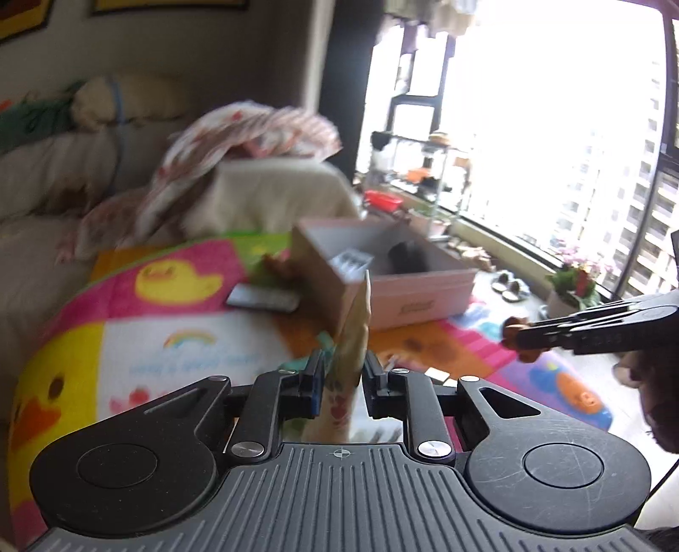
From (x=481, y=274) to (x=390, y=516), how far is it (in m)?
2.135

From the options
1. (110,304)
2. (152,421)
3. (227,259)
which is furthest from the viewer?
(227,259)

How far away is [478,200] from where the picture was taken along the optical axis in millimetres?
2418

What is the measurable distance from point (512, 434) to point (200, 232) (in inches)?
20.89

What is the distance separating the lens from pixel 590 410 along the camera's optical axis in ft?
0.845

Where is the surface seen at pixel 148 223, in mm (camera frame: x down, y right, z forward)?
(-103, -348, 496)

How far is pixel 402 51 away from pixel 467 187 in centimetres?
115.7

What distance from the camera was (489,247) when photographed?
215.0cm

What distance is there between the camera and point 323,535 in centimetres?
3.8

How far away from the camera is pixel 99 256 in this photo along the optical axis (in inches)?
16.64

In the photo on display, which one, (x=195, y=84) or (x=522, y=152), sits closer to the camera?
(x=195, y=84)

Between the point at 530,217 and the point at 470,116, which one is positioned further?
the point at 470,116

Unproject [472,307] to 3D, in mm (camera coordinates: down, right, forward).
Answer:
(40, 196, 441)

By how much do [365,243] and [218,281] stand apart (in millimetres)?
246

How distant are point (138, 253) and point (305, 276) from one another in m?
0.288

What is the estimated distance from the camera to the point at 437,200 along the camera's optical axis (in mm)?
2151

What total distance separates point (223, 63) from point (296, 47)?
0.413 metres

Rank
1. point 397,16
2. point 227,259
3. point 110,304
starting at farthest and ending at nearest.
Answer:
point 397,16 > point 227,259 > point 110,304

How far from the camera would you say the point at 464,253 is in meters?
2.130

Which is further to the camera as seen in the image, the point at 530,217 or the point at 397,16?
the point at 530,217

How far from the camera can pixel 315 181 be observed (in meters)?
0.581

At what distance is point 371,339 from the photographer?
1.129ft

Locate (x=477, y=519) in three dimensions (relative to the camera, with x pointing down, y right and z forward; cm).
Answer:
(4.1, 2.4, 3.9)
